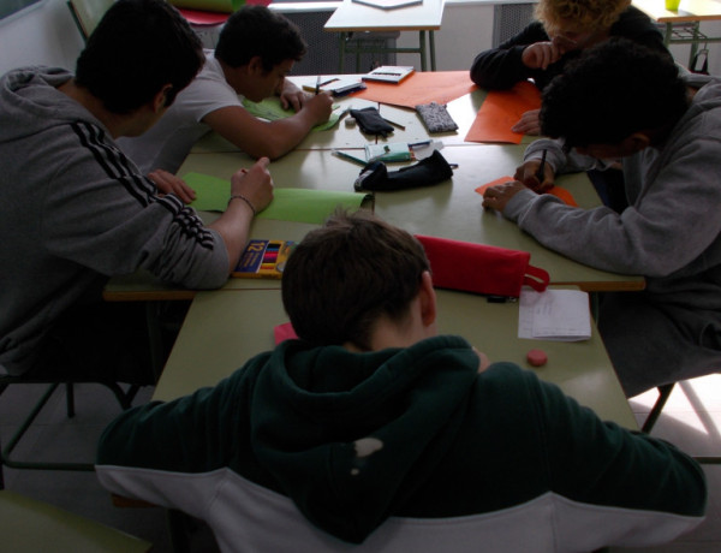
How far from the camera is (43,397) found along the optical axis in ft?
6.34

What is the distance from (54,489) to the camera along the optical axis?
189cm

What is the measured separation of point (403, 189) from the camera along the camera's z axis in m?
1.75

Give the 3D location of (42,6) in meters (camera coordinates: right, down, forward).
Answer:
(-1.87, -1.58, 3.59)

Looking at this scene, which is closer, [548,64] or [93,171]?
[93,171]

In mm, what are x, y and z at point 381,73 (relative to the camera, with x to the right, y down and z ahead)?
(91, -873, 2635)

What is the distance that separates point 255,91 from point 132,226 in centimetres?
112

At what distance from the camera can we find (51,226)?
1250 mm

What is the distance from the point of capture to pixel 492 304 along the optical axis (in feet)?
4.27

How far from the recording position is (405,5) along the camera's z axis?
3.53m

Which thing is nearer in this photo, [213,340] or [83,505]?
[213,340]

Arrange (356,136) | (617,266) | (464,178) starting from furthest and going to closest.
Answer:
1. (356,136)
2. (464,178)
3. (617,266)

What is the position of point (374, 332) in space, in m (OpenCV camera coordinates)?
(0.02, 0.07, 0.78)

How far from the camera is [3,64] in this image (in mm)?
3160

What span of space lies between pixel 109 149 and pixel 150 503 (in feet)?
2.47

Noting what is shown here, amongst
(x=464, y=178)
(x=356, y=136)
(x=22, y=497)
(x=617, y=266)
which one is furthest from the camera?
(x=356, y=136)

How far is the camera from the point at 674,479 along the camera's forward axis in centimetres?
79

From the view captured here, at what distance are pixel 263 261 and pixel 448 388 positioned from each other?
0.87 metres

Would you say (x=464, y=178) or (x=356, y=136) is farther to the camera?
(x=356, y=136)

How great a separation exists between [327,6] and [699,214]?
405cm

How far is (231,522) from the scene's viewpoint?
0.78 metres

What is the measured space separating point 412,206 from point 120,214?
0.76 metres

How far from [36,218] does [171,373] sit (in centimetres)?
45
